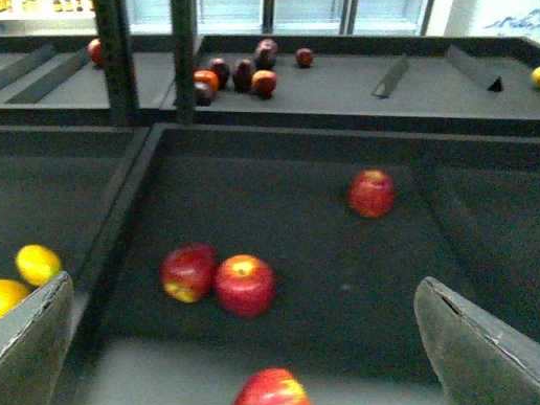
Current distance from fingertips to the red apple at column 275, row 396?
=> 385 mm
